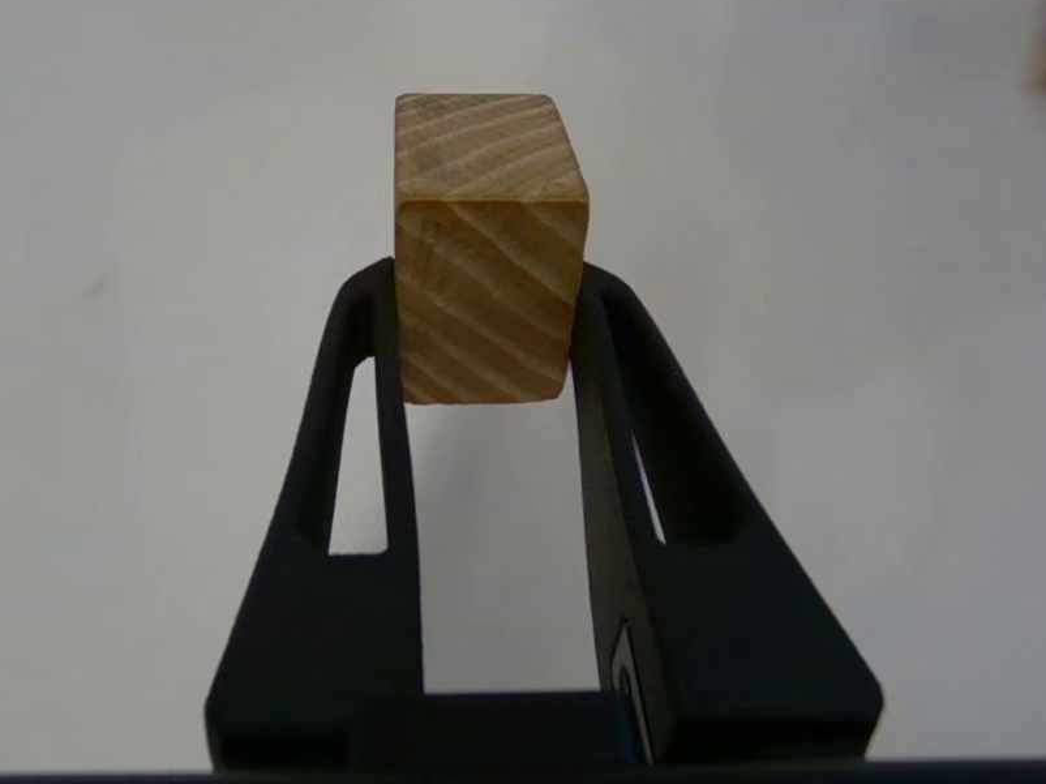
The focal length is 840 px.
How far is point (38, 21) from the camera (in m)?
0.288
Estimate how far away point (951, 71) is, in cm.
28.8
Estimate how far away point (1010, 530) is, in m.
0.264
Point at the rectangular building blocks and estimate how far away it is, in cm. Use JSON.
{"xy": [492, 249], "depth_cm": 11.4}
